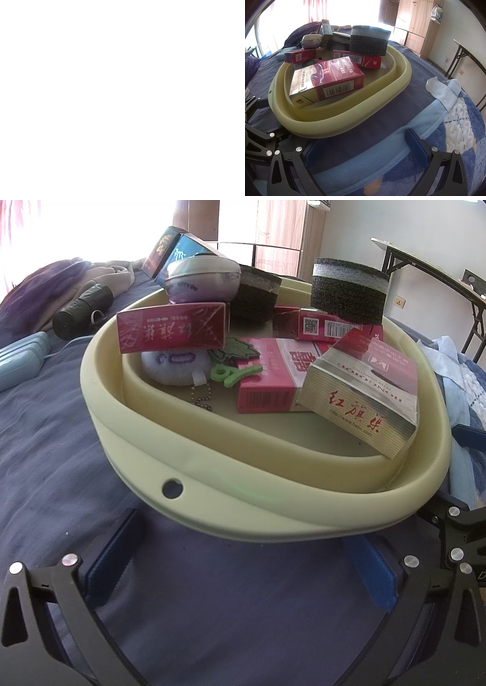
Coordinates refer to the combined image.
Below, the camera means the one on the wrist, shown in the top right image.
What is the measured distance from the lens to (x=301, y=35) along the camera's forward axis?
0.948ft

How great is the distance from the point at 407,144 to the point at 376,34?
0.616 feet

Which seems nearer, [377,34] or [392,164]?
[392,164]

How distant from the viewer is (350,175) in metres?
0.089

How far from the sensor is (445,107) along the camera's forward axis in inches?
5.94

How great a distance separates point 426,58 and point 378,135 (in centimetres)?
201.0

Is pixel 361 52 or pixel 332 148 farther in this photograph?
pixel 361 52

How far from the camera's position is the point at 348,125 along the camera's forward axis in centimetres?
8.7

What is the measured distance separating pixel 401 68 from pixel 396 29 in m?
1.892

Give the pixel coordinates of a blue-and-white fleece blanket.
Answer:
(455,128)

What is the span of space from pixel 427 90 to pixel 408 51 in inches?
8.33

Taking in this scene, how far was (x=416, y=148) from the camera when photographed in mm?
84

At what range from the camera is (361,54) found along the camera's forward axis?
0.533ft

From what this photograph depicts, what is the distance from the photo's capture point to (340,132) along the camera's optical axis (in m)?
0.086

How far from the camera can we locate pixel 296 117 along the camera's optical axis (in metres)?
0.107

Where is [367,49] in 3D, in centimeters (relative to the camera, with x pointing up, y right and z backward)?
(9.9, 0.1, -15.4)

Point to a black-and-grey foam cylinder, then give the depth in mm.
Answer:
(369, 41), 143 mm

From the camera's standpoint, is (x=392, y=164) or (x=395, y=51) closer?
(x=392, y=164)

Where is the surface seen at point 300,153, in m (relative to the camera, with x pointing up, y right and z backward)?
(-0.048, -0.062, -0.061)

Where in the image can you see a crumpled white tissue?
[439, 89]
